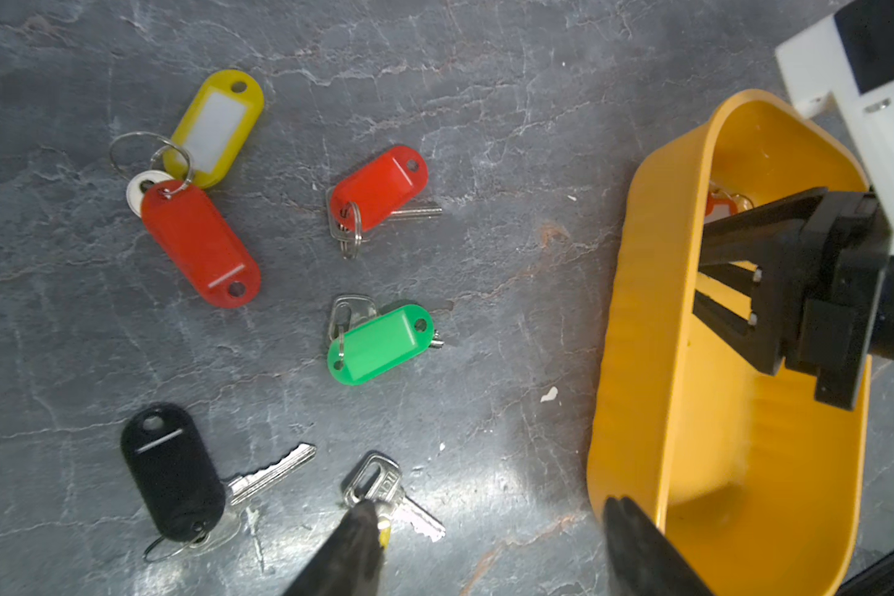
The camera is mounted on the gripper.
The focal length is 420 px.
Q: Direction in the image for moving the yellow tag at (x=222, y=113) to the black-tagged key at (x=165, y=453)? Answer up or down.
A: down
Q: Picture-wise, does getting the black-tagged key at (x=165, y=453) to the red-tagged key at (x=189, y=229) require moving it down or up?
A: up
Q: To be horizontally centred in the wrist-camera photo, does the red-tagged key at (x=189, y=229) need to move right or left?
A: right
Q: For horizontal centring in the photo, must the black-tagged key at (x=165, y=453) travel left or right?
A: right
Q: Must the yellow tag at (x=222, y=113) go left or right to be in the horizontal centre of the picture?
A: right
